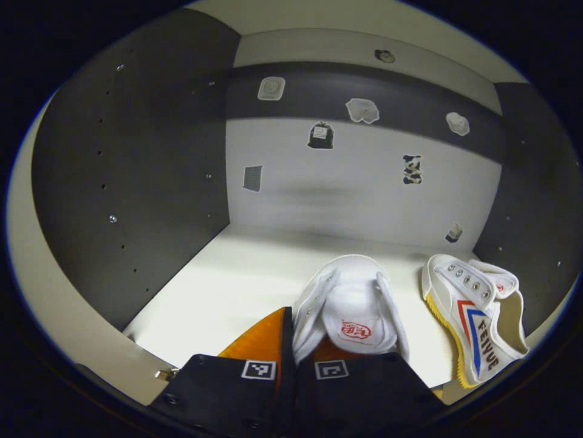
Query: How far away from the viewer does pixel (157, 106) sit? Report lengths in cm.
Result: From the viewpoint of this photo, pixel (157, 106) is 12.5 cm away.
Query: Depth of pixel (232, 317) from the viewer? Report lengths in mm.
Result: From where the picture was taken, pixel (232, 317) is about 160 mm away.
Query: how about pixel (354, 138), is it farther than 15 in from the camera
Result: Nope
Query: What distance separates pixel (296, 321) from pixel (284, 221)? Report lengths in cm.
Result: The 3D distance between pixel (296, 321) and pixel (284, 221) comes to 24.4 cm.
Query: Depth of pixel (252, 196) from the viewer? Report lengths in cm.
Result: The range from the camera to pixel (252, 196) is 32.8 cm.
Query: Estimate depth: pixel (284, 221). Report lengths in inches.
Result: In this image, the depth of pixel (284, 221) is roughly 13.6 in.
